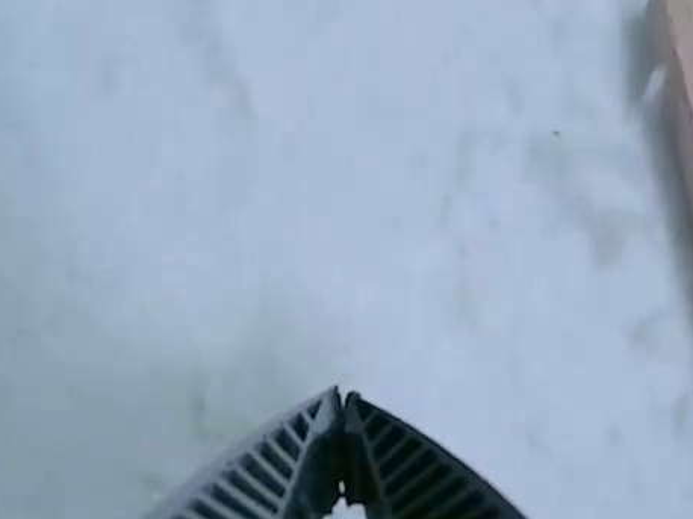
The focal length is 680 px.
1. In this picture, how far from the camera is the point at (619, 309), in inches?
roughly 5.6 inches
2. In this picture, how far from the camera is the point at (553, 463), in inches?
roughly 5.3 inches
3. In this picture, how far from the camera is the point at (206, 365), in inches?
roughly 5.6 inches
